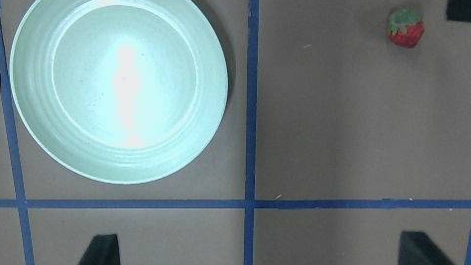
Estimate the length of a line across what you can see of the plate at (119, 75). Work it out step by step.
True span ≈ 19.5 cm
Opposite edges: (11, 76), (226, 76)
Span in the image = 226 − 11 = 215 px
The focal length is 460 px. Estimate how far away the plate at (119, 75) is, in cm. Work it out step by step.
Depth = focal length × true span ÷ span in the image = 460 × 19.5 ÷ 215 = 41.7 cm
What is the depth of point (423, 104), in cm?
45.1
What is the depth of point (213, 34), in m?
0.409
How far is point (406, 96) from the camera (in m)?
0.448
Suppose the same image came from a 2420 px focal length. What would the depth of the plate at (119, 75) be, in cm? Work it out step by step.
Depth = focal length × true span ÷ span in the image = 2420 × 19.5 ÷ 215 = 219.5 cm
